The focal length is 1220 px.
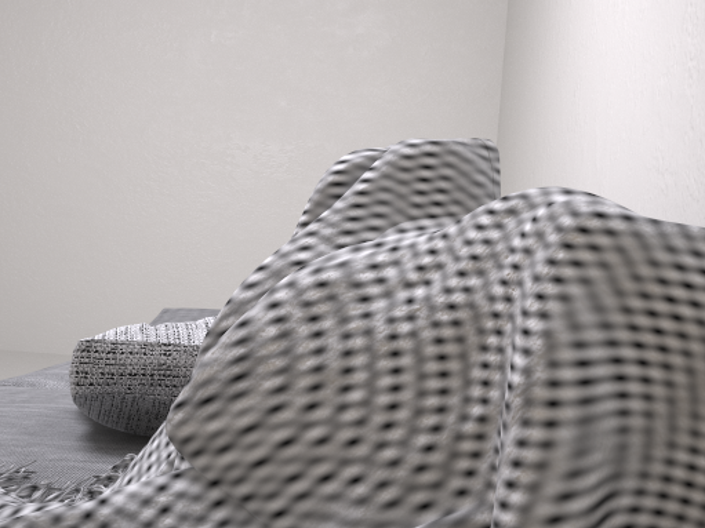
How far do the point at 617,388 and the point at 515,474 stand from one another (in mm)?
97

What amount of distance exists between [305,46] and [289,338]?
6.29 meters

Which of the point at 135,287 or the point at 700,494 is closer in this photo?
the point at 700,494

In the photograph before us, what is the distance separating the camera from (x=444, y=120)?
6.99 m

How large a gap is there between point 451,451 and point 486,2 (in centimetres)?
643

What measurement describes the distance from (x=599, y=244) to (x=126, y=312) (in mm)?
6501

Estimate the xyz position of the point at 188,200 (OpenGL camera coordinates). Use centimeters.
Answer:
(-93, 37, -708)

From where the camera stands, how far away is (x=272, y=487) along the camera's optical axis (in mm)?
846

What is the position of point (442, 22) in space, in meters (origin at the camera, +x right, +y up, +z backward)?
(0.52, 1.39, -6.98)

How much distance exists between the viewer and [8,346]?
714 cm

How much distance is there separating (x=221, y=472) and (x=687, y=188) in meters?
1.06

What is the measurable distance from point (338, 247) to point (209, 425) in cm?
19

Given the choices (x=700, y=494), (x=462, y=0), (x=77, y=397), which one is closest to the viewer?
(x=700, y=494)

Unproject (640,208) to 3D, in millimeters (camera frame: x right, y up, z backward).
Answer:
(501, 95, -2091)

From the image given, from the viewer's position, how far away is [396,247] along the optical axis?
3.01 ft

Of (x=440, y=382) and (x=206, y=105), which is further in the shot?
(x=206, y=105)

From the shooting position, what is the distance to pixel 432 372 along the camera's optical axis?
0.82 m

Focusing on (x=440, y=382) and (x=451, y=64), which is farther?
(x=451, y=64)

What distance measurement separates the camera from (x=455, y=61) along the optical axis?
22.9 ft

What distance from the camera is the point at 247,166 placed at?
7054 mm

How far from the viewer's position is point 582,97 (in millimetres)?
3043

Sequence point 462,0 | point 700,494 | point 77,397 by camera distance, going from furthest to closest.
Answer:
point 462,0
point 77,397
point 700,494

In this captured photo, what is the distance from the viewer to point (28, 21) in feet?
23.4
